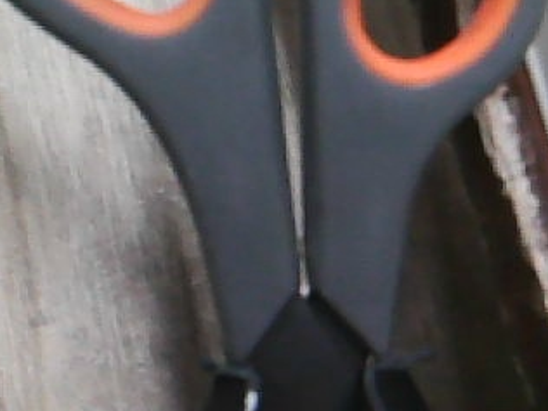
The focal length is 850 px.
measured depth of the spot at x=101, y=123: 20.2 cm
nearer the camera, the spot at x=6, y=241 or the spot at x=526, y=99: The spot at x=526, y=99
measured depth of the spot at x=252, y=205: 11.0 cm
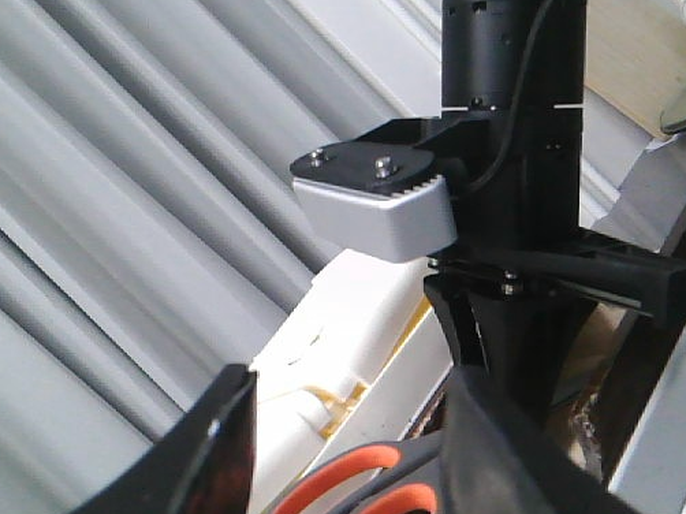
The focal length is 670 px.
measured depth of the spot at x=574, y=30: 23.6 cm
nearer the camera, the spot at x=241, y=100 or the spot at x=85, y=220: The spot at x=85, y=220
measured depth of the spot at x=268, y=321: 85.8 cm
